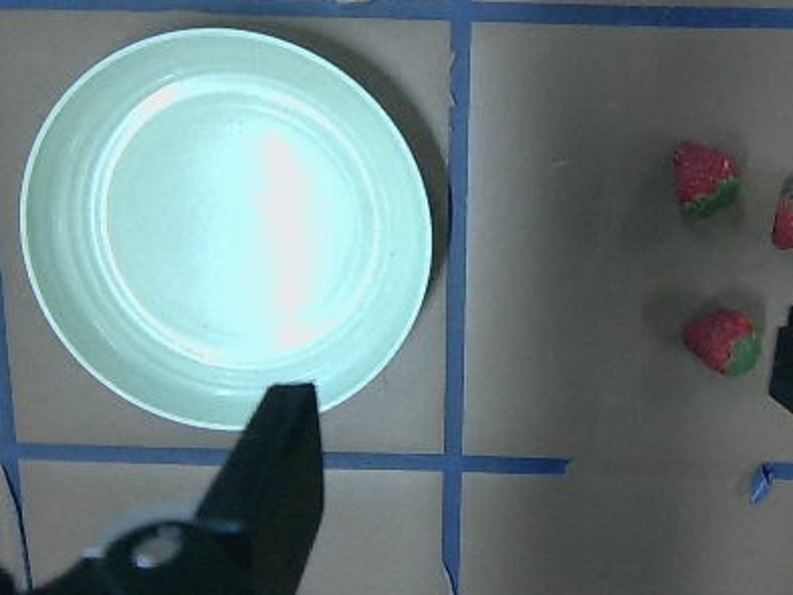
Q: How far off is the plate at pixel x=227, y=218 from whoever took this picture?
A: Around 47.2 cm.
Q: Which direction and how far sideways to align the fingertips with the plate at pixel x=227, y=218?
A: Left: 17.2 cm.
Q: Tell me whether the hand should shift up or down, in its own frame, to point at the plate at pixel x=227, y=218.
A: Down.
